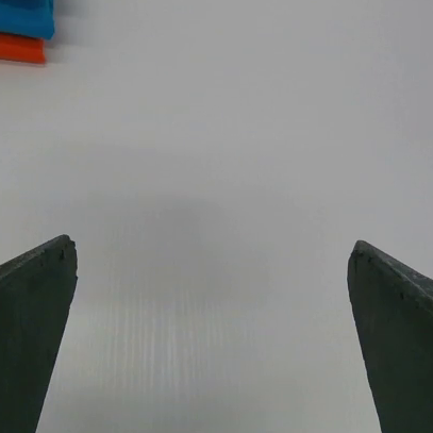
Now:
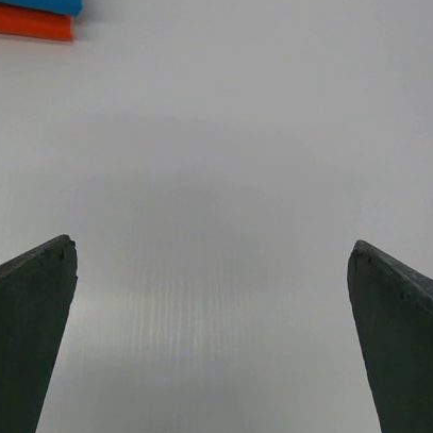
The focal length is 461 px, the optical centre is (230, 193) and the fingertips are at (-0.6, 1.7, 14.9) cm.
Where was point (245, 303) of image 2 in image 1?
[223, 317]
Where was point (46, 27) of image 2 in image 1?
[19, 50]
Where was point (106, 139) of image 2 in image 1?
[79, 158]
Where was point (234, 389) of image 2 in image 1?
[215, 400]
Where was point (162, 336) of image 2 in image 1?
[141, 351]
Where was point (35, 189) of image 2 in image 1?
[10, 209]
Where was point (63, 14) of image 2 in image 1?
[36, 38]
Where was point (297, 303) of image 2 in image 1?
[274, 316]
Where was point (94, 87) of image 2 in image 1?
[66, 107]
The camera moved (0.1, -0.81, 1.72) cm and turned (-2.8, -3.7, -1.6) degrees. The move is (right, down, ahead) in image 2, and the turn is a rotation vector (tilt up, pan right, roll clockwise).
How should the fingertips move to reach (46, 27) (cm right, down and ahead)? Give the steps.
In image 1: (19, 50)
Lens distortion: small
Corrected for the turn = (19, 50) rotated by (2.8, 3.7, 1.6) degrees = (55, 24)
Disparity in x = 55 - 46 = 9 px, too small to triangulate
Depth by eye ≈ 33.9 cm
Right of the camera ≈ -13.7 cm
Down from the camera ≈ -12.3 cm
Offset = (right, down, depth) - fingertips = (-13.7, -12.3, 33.9) - (-0.6, 1.7, 14.9) = (-13.1, -14.0, 19.0) cm
Between the fingers? no
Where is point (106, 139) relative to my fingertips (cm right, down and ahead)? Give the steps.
In image 1: (79, 158)
Lens distortion: small
Corrected for the turn = (79, 158) rotated by (2.8, 3.7, 1.6) degrees = (112, 132)
Disparity in y = 132 - 139 = -7 px, too small to triangulate
Depth by eye ≈ 33.9 cm
Right of the camera = (x - centre x) × depth / focal length = (106 - 230) × 33.9 / 461 = -9.1 cm
Down from the camera = (y - centre y) × depth / focal length = (139 - 193) × 33.9 / 461 = -4.0 cm
Offset = (right, down, depth) - fingertips = (-9.1, -4.0, 33.9) - (-0.6, 1.7, 14.9) = (-8.5, -5.7, 19.0) cm
Between the fingers? no
